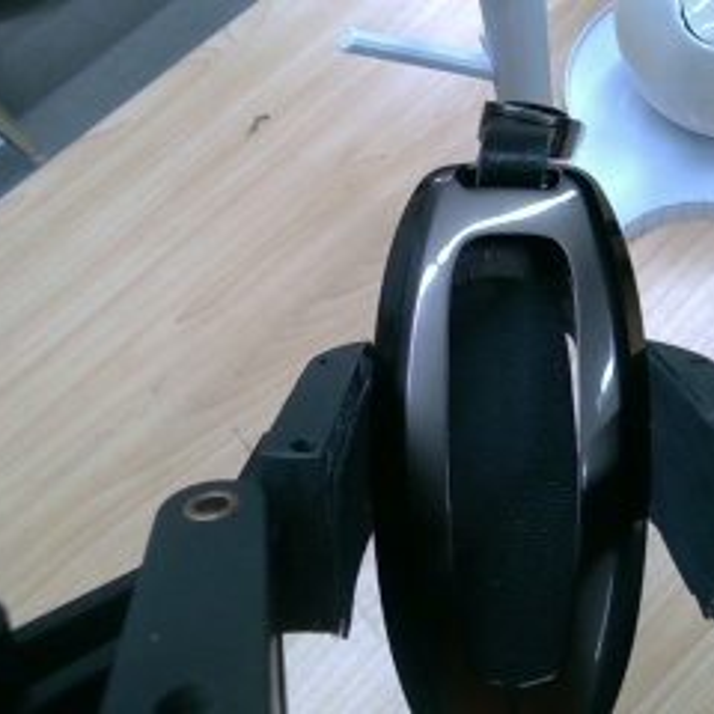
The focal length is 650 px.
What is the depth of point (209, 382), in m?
0.351
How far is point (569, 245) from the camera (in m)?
0.096
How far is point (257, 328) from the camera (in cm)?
35.8
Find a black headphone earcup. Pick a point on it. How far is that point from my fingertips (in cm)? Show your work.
Where the fingertips would meet: at (495, 400), depth: about 11.4 cm
Black headphone earcup: at (510, 447), depth: about 9.4 cm
Ahead = object depth - fingertip depth = 9.4 - 11.4 = -2.0 cm
Right of the fingertips: about 0.1 cm
Down from the fingertips: about 0.6 cm
Total distance = sqrt(ahead^2 + right^2 + down^2) = sqrt((-2.0)^2 + 0.1^2 + 0.6^2) = 2.1 cm
